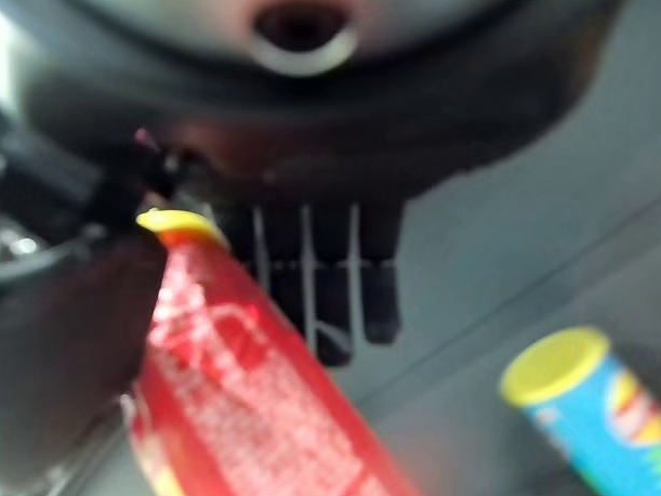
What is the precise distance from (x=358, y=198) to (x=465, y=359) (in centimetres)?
41.7

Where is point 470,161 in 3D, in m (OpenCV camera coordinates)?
(0.028, -0.017, 0.067)

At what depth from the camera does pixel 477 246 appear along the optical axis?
39.1 cm

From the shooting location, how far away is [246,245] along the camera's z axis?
0.114 metres

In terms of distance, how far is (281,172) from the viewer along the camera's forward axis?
0.064m

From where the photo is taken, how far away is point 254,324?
8.6cm

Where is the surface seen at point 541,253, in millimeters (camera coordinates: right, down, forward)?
(231, 7, 362)

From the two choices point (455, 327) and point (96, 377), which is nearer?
point (96, 377)

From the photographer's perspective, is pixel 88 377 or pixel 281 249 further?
pixel 281 249

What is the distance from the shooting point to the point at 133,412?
8.0 cm

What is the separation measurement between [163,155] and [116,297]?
0.096 ft

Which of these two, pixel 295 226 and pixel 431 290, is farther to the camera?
pixel 431 290

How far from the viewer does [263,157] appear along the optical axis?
0.061 m

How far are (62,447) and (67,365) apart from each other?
21 mm

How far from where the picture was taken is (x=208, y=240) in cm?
10.3

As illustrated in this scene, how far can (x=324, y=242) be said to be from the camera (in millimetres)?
111

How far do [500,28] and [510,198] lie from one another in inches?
14.41
